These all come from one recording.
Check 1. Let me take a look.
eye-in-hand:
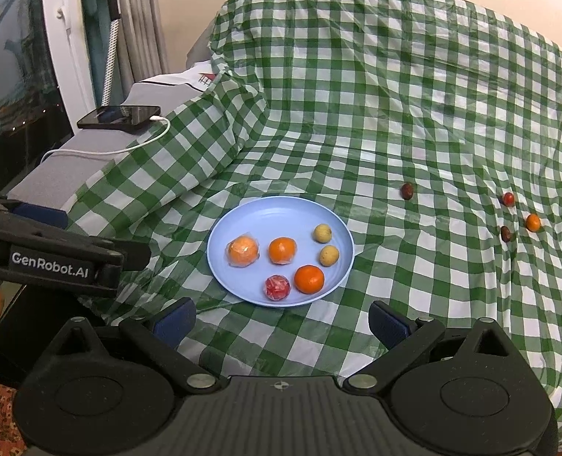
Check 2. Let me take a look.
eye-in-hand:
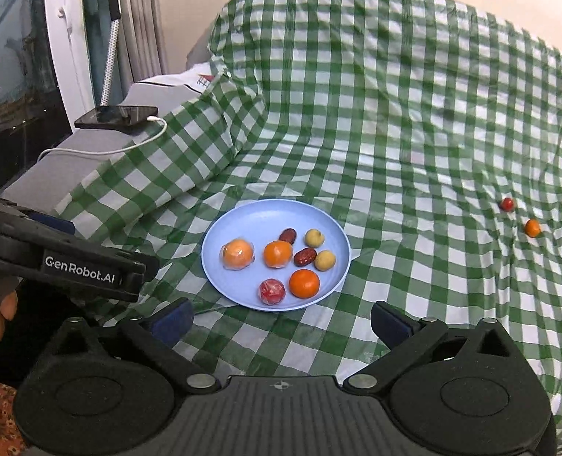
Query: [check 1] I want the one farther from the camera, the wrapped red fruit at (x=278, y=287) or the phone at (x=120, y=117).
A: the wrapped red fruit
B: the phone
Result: B
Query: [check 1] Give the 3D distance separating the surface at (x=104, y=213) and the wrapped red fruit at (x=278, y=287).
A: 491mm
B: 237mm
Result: B
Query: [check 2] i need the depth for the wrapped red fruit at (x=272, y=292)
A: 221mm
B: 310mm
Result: B
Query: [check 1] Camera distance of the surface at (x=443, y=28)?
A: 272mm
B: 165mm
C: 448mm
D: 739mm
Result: C
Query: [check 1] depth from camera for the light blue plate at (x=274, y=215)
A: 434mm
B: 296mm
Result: A
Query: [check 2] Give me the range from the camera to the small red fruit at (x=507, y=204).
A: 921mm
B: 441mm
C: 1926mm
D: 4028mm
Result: B
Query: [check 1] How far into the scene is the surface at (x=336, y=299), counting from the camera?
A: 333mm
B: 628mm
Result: A
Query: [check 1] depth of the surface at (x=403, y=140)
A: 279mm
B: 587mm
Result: B
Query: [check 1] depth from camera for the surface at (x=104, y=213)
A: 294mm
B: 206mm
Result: A
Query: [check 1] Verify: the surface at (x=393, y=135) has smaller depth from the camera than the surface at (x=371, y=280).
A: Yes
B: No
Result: B
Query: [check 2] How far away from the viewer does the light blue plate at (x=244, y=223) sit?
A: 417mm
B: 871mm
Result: A
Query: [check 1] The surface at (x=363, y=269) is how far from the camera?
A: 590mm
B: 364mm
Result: B
